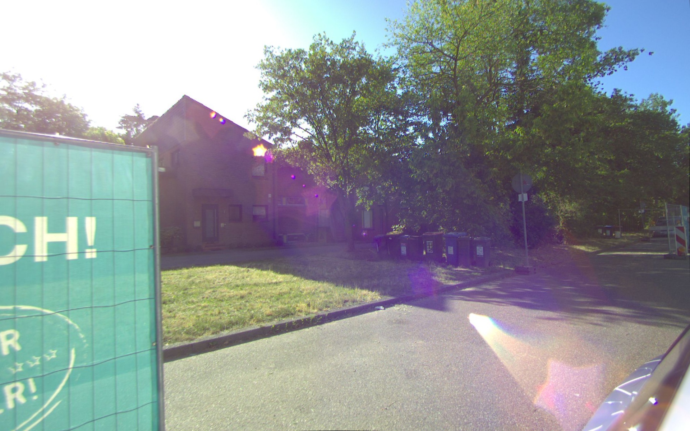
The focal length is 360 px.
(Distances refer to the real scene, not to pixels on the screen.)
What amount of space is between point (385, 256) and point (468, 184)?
181 inches

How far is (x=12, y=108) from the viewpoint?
38.4 m

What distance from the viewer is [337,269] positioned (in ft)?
34.8

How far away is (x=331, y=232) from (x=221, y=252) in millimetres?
13098

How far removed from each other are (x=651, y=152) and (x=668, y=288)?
98.7ft

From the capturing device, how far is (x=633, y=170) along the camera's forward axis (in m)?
27.6

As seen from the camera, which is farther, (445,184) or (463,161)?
(463,161)

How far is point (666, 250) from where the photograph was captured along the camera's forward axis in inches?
609

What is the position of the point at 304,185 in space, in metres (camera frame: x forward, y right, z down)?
(28.25, -2.83, -1.94)

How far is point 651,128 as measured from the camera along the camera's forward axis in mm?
28361

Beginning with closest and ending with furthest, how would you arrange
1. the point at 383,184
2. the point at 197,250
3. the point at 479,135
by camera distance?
the point at 479,135 → the point at 383,184 → the point at 197,250

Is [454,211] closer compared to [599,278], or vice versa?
[599,278]

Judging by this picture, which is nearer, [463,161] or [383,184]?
[463,161]

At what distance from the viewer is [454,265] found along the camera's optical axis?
11361 mm

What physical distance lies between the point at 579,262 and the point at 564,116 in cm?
516

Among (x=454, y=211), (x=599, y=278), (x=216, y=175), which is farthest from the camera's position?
(x=216, y=175)

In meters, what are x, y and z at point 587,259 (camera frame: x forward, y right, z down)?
(13.30, 9.21, 1.71)

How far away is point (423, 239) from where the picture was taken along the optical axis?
501 inches

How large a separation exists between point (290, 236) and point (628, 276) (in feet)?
79.2

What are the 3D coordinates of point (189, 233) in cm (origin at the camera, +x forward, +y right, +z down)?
(2033, -860, 122)

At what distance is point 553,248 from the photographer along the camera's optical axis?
15384 mm

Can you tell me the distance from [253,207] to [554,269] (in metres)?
17.6

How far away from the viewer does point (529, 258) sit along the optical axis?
39.7 ft
